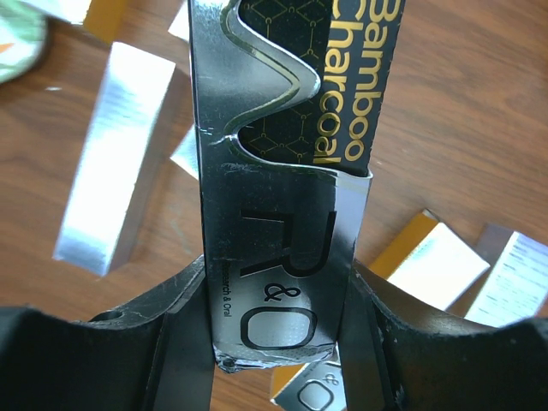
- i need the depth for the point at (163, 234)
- about 28.8 centimetres
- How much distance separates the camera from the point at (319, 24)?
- about 6.9 centimetres
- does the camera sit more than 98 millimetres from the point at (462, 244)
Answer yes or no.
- yes
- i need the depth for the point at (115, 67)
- about 23.5 centimetres
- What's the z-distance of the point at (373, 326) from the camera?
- about 7.2 centimetres
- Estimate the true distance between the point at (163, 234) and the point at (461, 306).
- about 24.4 centimetres
